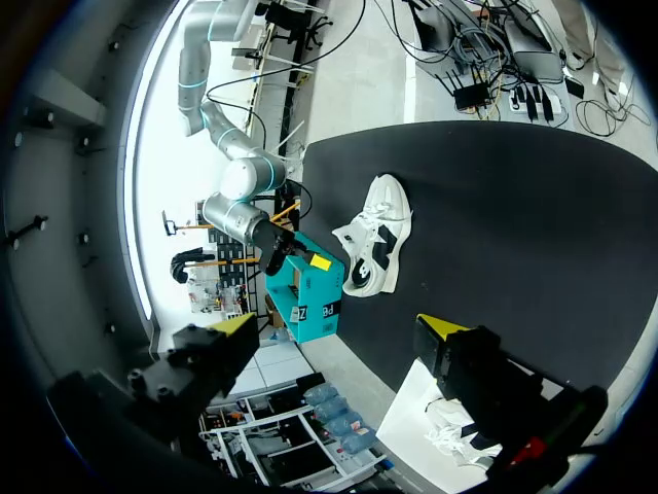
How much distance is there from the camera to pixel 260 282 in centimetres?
360.2

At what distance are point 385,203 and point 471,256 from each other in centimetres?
21.2

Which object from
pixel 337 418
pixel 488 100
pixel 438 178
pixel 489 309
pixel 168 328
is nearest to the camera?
pixel 489 309

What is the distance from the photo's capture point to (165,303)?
2.758 meters

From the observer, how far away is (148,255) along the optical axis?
2472 mm

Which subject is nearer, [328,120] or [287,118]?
[328,120]

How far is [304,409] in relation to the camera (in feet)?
7.104

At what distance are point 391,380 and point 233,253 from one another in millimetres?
2819

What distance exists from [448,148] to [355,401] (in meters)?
2.626

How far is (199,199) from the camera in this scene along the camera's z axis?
2.722m

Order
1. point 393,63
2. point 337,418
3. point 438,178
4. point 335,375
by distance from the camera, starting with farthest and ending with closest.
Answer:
point 335,375
point 337,418
point 393,63
point 438,178

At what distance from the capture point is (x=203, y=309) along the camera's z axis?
10.345 feet

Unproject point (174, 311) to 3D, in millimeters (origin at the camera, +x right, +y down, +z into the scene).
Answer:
(-2773, 1204, 2875)

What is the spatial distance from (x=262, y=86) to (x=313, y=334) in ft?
11.706

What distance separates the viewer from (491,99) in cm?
65.1

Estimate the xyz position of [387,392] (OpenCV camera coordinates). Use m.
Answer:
(0.486, 1.368, 1.582)

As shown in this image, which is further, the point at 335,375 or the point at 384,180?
the point at 335,375

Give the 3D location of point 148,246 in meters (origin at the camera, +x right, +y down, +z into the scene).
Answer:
(-2.871, 0.068, 2.446)

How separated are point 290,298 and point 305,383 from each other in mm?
2328

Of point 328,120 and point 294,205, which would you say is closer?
point 328,120

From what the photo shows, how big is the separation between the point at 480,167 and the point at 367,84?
5.987 ft

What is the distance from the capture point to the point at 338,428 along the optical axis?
1.757 metres

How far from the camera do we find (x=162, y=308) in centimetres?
274.7
